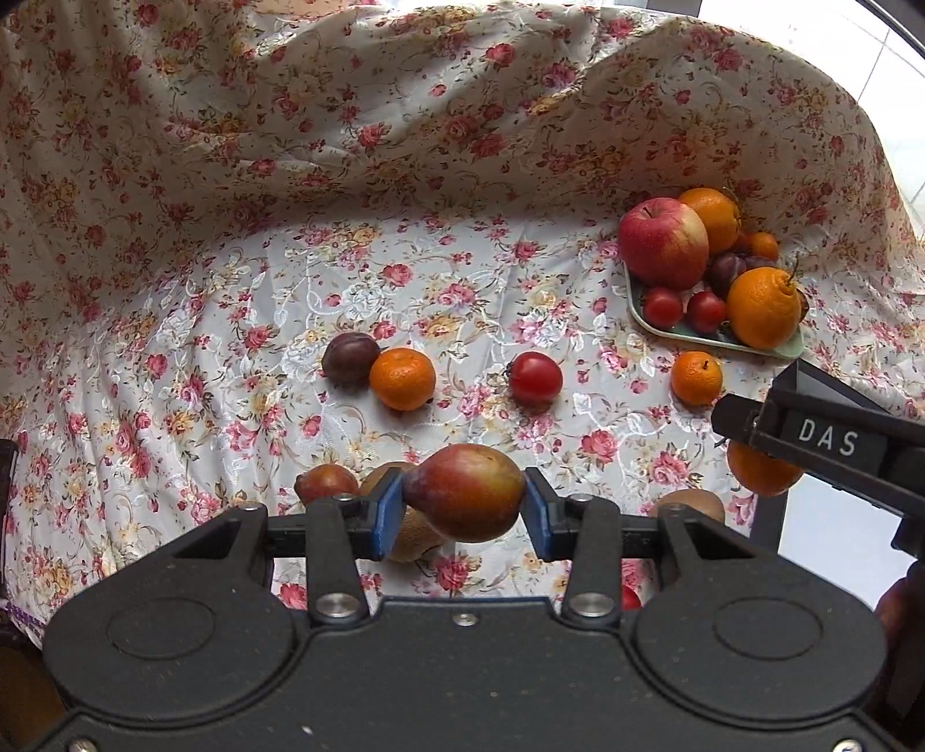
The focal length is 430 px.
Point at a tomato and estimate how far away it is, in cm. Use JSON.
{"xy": [535, 377], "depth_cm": 27.9}
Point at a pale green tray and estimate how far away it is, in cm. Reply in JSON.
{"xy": [791, 348], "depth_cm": 31.3}
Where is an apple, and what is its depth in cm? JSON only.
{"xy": [663, 239], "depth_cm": 28.7}
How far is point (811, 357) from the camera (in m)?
0.31
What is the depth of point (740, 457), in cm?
14.6
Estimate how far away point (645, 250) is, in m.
0.30
